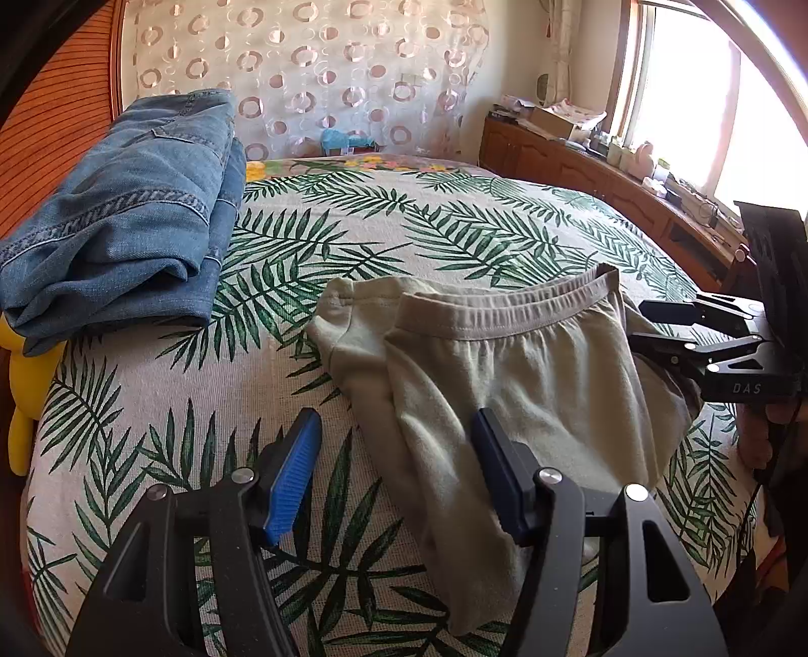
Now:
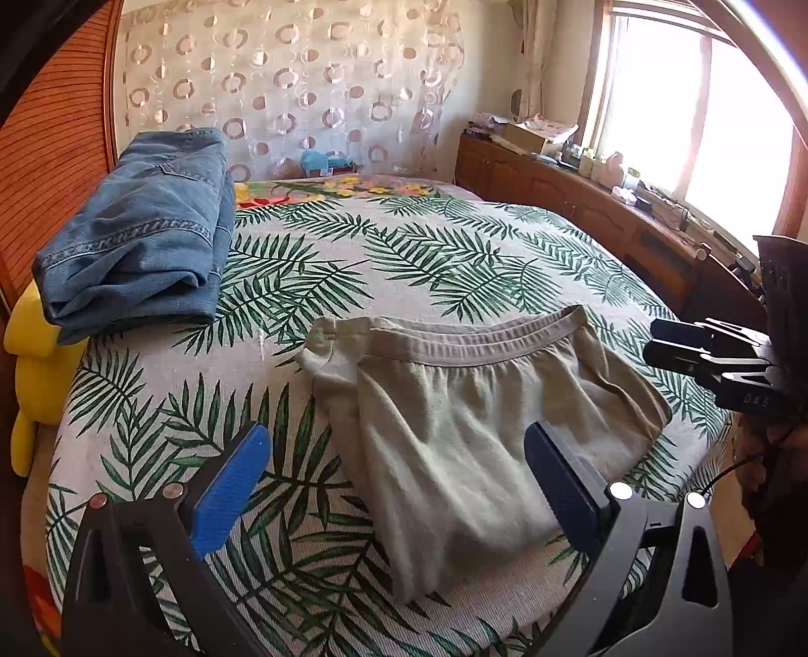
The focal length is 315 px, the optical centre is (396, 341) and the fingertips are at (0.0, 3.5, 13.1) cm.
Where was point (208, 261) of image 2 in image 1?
[203, 243]
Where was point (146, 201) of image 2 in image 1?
[122, 169]
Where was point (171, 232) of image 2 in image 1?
[151, 206]
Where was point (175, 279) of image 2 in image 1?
[154, 270]
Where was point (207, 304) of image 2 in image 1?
[199, 301]
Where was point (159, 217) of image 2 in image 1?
[137, 188]
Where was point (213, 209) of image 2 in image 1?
[213, 177]
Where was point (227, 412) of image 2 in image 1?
[225, 461]
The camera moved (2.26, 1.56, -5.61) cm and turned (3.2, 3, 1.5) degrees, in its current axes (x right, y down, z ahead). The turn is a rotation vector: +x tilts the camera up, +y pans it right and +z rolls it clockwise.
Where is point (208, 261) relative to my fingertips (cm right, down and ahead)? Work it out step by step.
Same point in image 1: (203, 243)
Lens distortion: too large to triangulate
Depth ≈ 19.7 cm
Right of the camera ≈ -13.9 cm
Down from the camera ≈ -5.9 cm
Offset = (right, down, depth) - fingertips = (-13.9, -5.9, 19.7) - (0.0, 3.5, 13.1) = (-13.9, -9.4, 6.6) cm
If I closed now, would that point be between the fingertips? no
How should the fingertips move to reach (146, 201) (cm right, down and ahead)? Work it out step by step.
Same point in image 1: (122, 169)
Lens distortion: too large to triangulate
Depth ≈ 15.6 cm
Right of the camera ≈ -18.2 cm
Down from the camera ≈ -10.1 cm
Offset = (right, down, depth) - fingertips = (-18.2, -10.1, 15.6) - (0.0, 3.5, 13.1) = (-18.2, -13.6, 2.5) cm
If I closed now, would that point be between the fingertips? no
